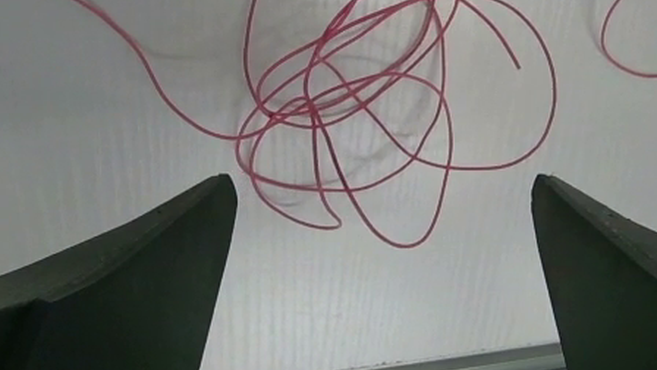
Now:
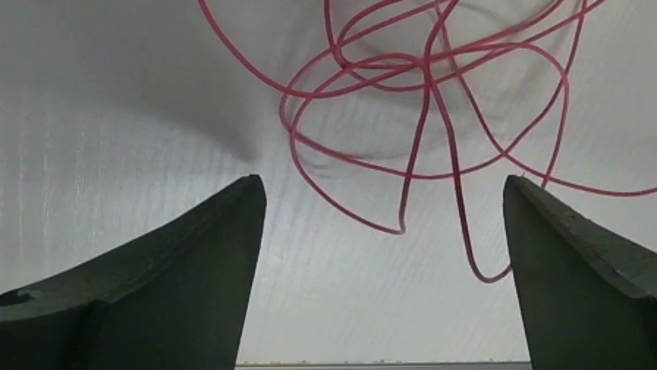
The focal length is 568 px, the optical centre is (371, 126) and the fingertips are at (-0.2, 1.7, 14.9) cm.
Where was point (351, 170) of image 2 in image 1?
[304, 196]
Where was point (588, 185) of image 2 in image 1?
[477, 166]
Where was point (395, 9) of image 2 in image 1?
[299, 69]
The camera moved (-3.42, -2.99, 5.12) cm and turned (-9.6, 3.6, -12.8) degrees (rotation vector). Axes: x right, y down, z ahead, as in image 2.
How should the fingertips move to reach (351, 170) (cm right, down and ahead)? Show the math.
Match in image 1: (304, 196)
Lens distortion: small
Corrected for the turn = (304, 196) rotated by (9.6, -3.6, 12.8) degrees = (265, 81)
Disparity in y = 81 - 170 = -89 px
Pixels from centre = 81 - 126 = -45 px
Depth = (focal length · move down - pixels from centre · move ahead) / disparity = (568 · (-2.99) - (-45) · 5.12) / (-89) = (-1698.32 - (-230.4)) / (-89) = -1467.92 / (-89) = 16.5 cm
Right of the camera = (x - centre x) · depth / focal length = (351 - 371) · 16.5 / 568 = -0.6 cm
Down from the camera = (y - centre y) · depth / focal length = (170 - 126) · 16.5 / 568 = 1.3 cm
Offset = (right, down, depth) - fingertips = (-0.6, 1.3, 16.5) - (-0.2, 1.7, 14.9) = (-0.4, -0.4, 1.6) cm
Would closing now pinch that exact spot? maybe
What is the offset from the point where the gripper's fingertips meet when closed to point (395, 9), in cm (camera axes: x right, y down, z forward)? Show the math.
Match in image 1: (299, 69)
Lens distortion: small
Corrected for the turn = (299, 69) rotated by (9.6, -3.6, 12.8) degrees = (286, -49)
Disparity in x = 286 - 395 = -109 px
Pixels from centre = 286 - 371 = -85 px
Depth = (focal length · move right - pixels from centre · move ahead) / disparity = (568 · (-3.42) - (-85) · 5.12) / (-109) = (-1942.56 - (-435.2)) / (-109) = -1507.36 / (-109) = 13.8 cm
Right of the camera = (x - centre x) · depth / focal length = (395 - 371) · 13.8 / 568 = 0.6 cm
Down from the camera = (y - centre y) · depth / focal length = (9 - 126) · 13.8 / 568 = -2.8 cm
Offset = (right, down, depth) - fingertips = (0.6, -2.8, 13.8) - (-0.2, 1.7, 14.9) = (0.8, -4.5, -1.1) cm
Would closing now pinch that exact spot? no
